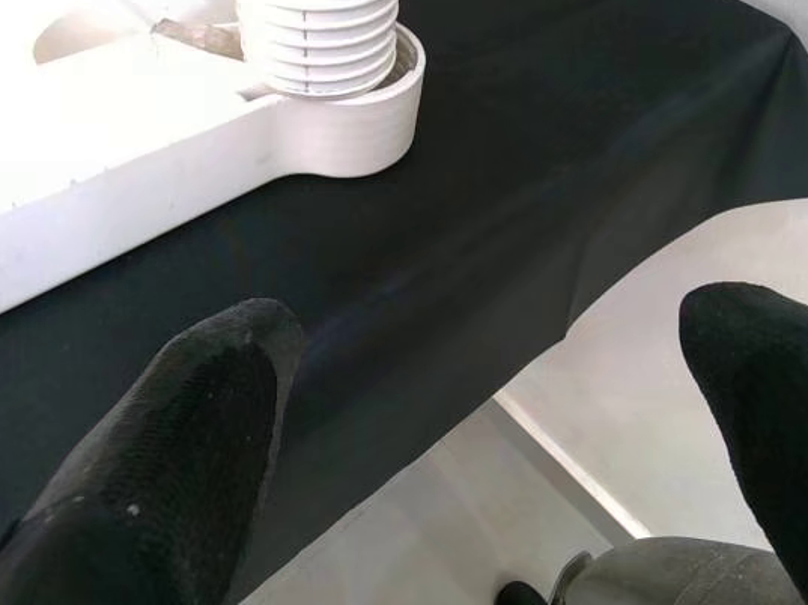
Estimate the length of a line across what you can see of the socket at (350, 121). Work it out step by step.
Actual size ≈ 6.3 cm
Endpoints: (277, 165), (423, 79)
Size in pixels = √((423 − 277)² + (165 − 79)²) = 169 px
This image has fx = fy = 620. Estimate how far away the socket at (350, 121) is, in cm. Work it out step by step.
Depth = focal length × actual size ÷ size in pixels = 620 × 6.3 ÷ 169 = 23.1 cm
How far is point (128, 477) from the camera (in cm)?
6.0
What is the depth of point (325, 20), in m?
0.190
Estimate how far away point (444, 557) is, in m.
0.826
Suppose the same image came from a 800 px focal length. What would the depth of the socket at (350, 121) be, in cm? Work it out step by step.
Depth = focal length × actual size ÷ size in pixels = 800 × 6.3 ÷ 169 = 29.8 cm
